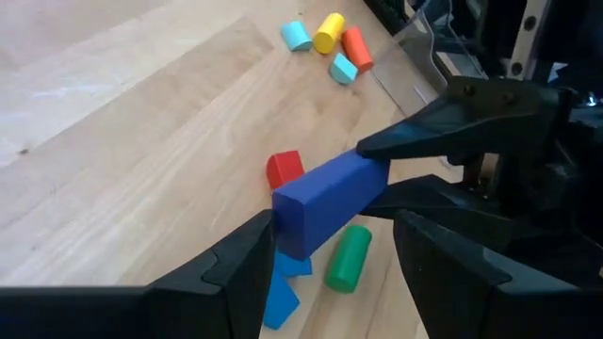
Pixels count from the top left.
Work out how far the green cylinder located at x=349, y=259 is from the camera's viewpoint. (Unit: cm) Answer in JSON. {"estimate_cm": 28.8}
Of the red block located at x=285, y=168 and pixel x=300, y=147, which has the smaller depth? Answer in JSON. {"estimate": "red block located at x=285, y=168"}
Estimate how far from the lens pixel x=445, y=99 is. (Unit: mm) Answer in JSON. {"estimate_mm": 166}
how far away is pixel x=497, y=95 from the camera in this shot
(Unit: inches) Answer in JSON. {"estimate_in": 5.6}
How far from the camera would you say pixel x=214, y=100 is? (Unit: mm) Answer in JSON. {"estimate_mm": 283}
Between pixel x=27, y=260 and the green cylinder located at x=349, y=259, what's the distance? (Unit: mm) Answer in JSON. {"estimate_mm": 233}
